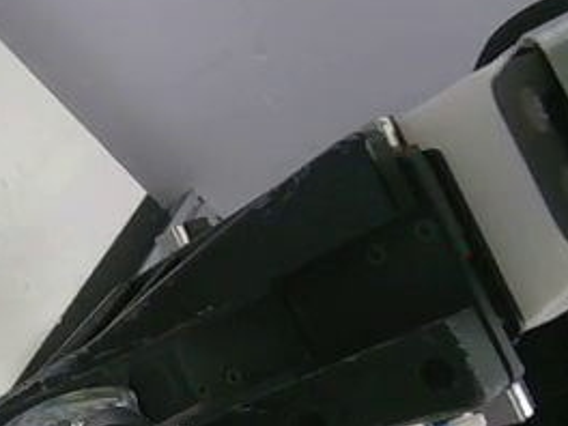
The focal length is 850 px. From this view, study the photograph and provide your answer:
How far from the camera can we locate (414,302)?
204 mm

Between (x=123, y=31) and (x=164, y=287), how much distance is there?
2.239 feet

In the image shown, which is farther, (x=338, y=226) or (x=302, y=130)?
(x=302, y=130)

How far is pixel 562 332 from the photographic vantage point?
2.17 m

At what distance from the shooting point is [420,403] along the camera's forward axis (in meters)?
0.20

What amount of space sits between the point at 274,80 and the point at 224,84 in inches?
1.96

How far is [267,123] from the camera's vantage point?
0.87 meters

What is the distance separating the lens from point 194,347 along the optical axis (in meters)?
0.21

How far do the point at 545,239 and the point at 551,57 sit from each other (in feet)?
0.15

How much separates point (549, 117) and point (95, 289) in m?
0.62

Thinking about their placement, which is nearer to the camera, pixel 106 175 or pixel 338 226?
pixel 338 226

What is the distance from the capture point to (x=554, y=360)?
215.7cm

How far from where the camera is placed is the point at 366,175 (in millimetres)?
201

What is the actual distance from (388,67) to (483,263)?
62.0 centimetres

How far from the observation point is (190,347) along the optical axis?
0.21 metres

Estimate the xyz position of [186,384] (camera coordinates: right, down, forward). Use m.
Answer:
(-0.024, 0.043, 0.209)

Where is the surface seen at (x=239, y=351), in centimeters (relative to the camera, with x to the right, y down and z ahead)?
(-1.1, 3.5, 21.1)

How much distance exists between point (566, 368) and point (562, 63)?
6.857 ft

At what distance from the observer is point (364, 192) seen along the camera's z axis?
201 millimetres

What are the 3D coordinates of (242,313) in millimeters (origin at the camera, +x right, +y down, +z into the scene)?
(-11, 25, 214)
